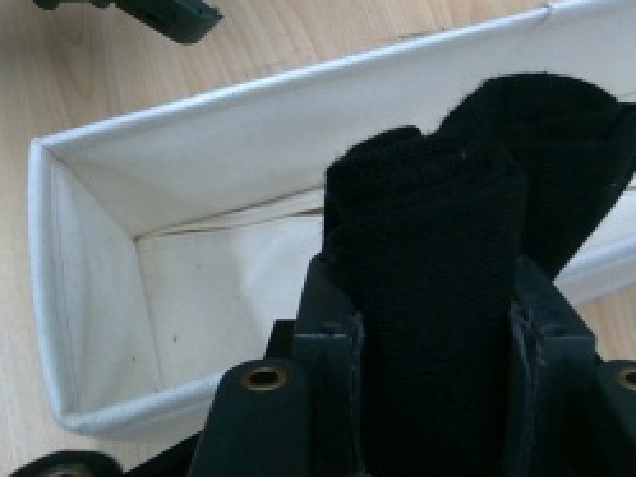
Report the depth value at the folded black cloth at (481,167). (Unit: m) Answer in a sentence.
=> The range from the camera to the folded black cloth at (481,167) is 0.086 meters.
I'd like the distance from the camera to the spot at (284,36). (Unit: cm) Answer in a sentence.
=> The range from the camera to the spot at (284,36) is 33.7 centimeters.
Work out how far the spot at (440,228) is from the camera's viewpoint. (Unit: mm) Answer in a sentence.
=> From the viewpoint of this photo, the spot at (440,228) is 81 millimeters away.
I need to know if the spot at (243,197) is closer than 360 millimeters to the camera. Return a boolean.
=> true
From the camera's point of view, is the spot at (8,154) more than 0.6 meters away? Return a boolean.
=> false
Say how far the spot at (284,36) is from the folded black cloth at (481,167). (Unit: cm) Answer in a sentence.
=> The segment joining the spot at (284,36) and the folded black cloth at (481,167) has a length of 27.7 centimeters.
